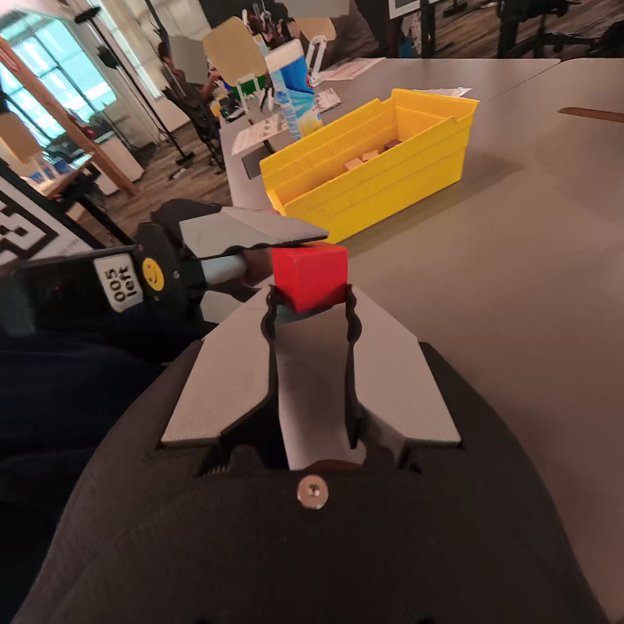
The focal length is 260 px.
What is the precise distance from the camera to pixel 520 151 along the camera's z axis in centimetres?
40.5

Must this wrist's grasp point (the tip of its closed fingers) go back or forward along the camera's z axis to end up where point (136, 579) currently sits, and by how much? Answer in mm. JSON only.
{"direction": "back", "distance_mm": 113}

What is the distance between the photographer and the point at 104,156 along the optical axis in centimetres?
398.7

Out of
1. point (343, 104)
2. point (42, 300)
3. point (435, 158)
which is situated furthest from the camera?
point (343, 104)

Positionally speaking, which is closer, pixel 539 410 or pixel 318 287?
pixel 318 287

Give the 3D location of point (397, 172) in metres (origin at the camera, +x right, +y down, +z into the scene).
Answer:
(0.119, -0.194, 0.364)

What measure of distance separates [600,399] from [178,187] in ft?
15.217

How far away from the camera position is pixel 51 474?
21.1 centimetres

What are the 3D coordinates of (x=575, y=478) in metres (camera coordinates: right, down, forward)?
(0.177, 0.112, 0.176)

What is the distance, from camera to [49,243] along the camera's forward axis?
2.013 feet

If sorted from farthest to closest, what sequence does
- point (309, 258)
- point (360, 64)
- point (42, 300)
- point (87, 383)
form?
1. point (360, 64)
2. point (87, 383)
3. point (42, 300)
4. point (309, 258)

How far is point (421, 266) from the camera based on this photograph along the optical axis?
33.6cm

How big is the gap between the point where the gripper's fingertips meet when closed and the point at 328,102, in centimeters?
107.2

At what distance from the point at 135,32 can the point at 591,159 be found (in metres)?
7.263

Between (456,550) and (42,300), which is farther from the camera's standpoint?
(42,300)

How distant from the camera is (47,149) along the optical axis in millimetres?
4025

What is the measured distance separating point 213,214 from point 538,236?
352 mm

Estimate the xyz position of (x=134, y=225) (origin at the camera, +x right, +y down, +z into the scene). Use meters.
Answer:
(-2.325, -1.130, 3.428)

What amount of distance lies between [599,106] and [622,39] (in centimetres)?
256.4

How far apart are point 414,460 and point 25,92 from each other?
6.260m

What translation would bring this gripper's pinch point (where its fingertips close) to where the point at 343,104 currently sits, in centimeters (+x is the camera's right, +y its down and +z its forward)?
(10.7, -68.1, 72.5)

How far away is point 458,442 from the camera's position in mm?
62

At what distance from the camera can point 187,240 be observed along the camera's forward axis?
17.3cm

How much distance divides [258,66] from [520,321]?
68.85 inches

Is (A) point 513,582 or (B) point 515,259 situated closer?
(A) point 513,582

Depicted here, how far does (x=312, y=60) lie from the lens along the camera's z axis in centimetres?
126.3

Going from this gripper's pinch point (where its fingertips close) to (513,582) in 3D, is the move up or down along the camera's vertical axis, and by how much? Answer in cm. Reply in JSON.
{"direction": "down", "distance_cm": 5.5}
